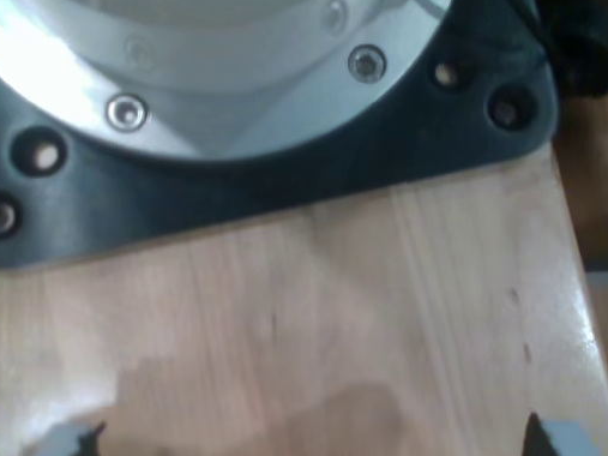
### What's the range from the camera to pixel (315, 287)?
Around 0.180 m.

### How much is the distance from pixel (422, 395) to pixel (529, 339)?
Around 0.030 m.

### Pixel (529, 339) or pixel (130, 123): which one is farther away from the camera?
Pixel (529, 339).

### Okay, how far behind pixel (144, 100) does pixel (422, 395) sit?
Around 0.040 m.

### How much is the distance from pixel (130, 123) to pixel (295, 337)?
Around 0.064 m.

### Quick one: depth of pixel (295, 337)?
Around 0.179 m.

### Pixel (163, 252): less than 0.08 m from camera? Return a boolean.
False

